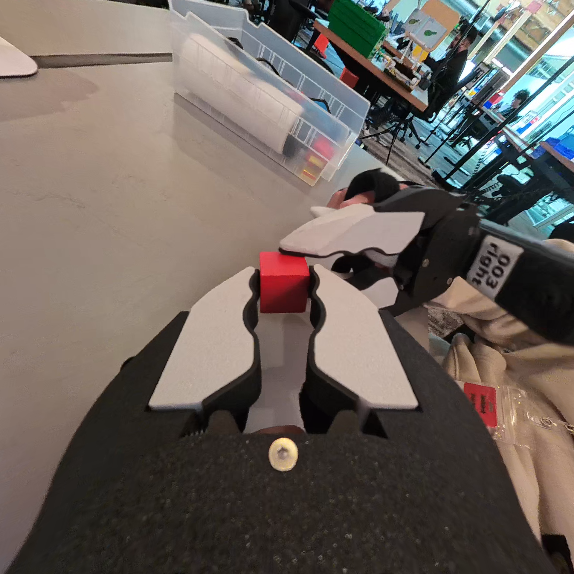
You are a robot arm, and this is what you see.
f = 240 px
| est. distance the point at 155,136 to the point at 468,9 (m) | 7.025 |
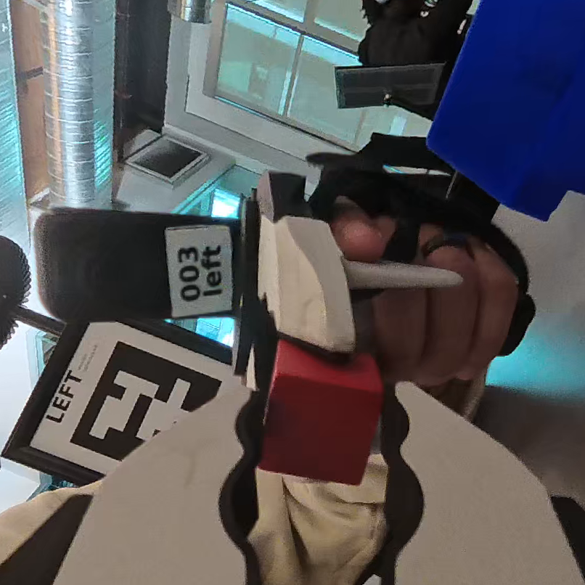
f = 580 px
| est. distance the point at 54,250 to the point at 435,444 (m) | 0.190 |
